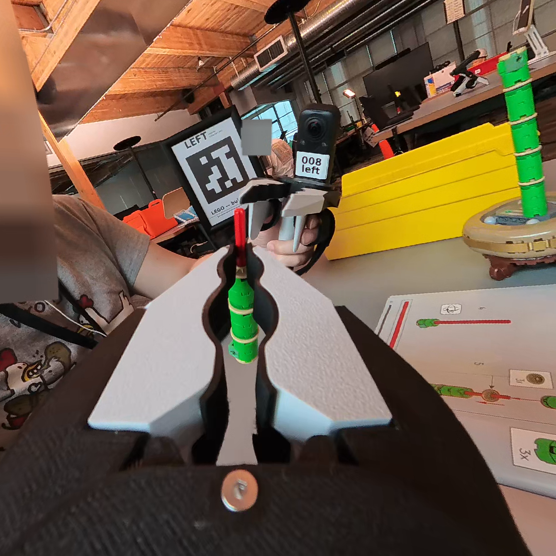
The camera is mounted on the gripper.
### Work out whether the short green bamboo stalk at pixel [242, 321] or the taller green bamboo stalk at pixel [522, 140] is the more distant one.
taller green bamboo stalk

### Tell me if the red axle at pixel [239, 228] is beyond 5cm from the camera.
yes

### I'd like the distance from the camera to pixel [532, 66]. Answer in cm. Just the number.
151.6

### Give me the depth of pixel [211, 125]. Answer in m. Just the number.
0.889

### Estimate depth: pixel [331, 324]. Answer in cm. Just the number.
9.1

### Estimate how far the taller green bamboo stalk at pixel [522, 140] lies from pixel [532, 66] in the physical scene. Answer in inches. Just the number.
69.5

